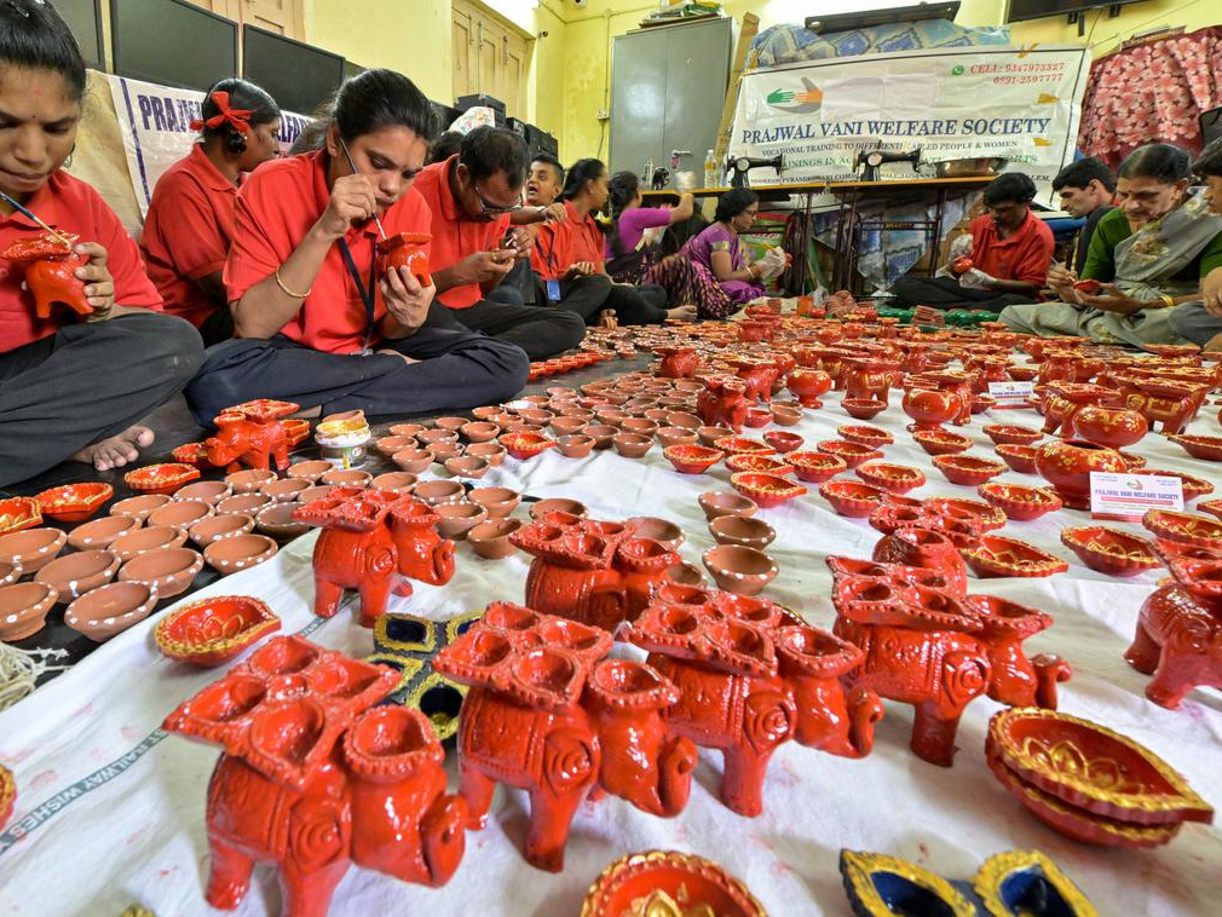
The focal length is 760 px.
How long is the white label card at (1133, 495) at its longest point? (in centimetres) Digits only. 9.1
I want to know how far the white label card at (1133, 495) is from the camera. (in centimetres) Digits only. 76.9
